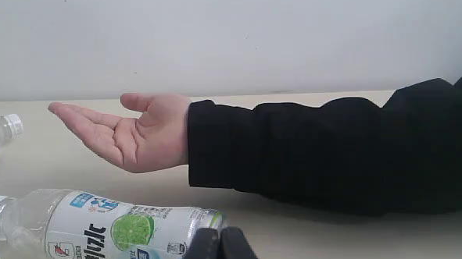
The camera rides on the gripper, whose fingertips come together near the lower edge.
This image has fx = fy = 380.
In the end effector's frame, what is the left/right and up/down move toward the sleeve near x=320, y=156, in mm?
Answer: Right by 93 mm; down by 53 mm
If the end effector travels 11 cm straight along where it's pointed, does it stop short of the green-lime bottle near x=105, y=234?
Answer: Yes
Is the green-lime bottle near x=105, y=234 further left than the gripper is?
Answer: Yes
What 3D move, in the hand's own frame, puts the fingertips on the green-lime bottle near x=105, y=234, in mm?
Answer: Left by 88 mm; down by 96 mm; forward by 162 mm
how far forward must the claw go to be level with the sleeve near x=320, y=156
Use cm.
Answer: 21.8 cm
